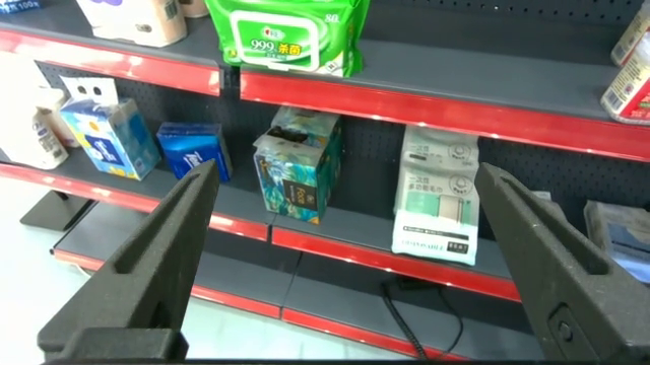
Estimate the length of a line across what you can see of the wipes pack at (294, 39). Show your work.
Real span ≈ 19.0 cm
Endpoints: (218, 39), (360, 39)
Apparent span = 360 − 218 = 142 px
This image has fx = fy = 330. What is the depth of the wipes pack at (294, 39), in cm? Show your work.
Distance from the camera = focal length × real span ÷ apparent span = 330 × 19.0 ÷ 142 = 44.2 cm
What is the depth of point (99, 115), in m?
0.73
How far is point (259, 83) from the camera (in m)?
0.48
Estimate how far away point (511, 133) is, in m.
0.43
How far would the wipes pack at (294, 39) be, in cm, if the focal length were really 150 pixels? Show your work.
Distance from the camera = focal length × real span ÷ apparent span = 150 × 19.0 ÷ 142 = 20.1 cm
